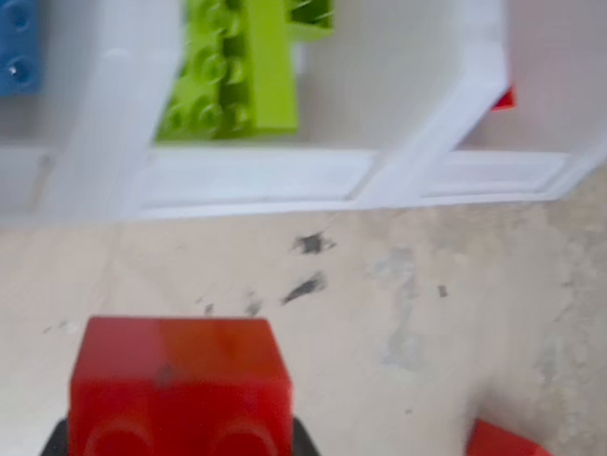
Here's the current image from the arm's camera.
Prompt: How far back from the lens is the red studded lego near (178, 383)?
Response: approx. 0.078 m

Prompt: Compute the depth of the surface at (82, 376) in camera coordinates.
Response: approx. 0.076 m

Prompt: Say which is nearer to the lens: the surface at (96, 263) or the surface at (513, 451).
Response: the surface at (96, 263)

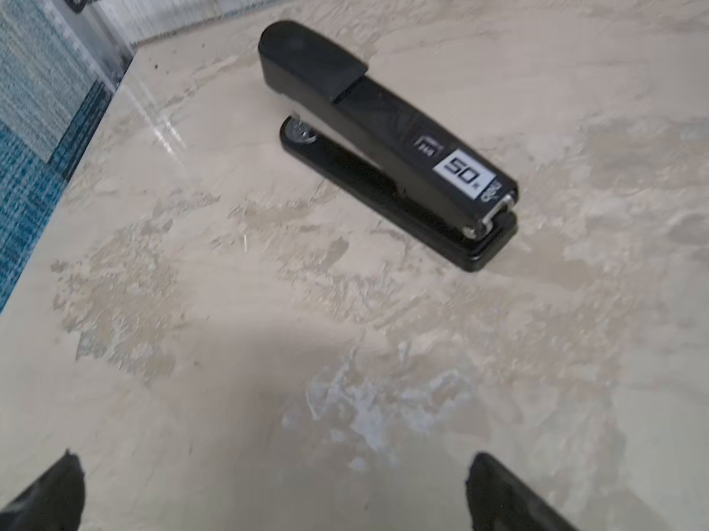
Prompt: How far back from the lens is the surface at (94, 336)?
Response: approx. 0.209 m

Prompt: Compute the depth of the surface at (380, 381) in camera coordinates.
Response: approx. 0.172 m

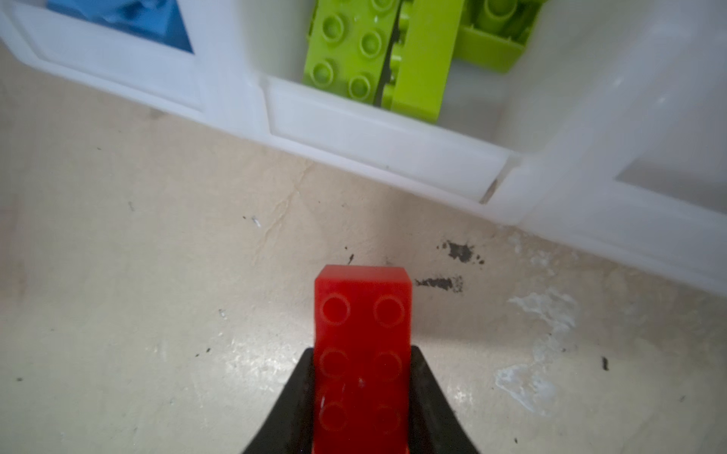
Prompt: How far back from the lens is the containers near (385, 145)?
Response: approx. 0.096 m

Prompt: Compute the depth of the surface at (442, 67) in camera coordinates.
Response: approx. 0.099 m

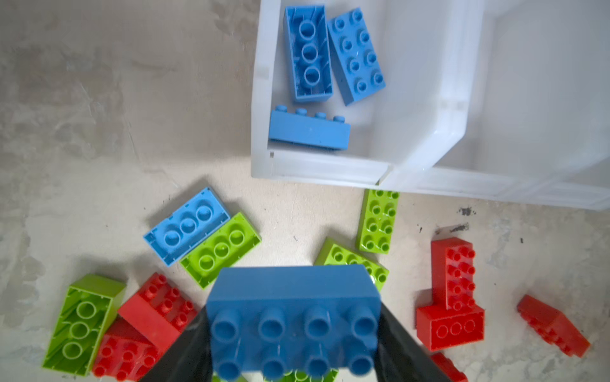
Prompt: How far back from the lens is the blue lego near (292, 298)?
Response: approx. 0.076 m

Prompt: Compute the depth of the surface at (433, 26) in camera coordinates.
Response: approx. 0.136 m

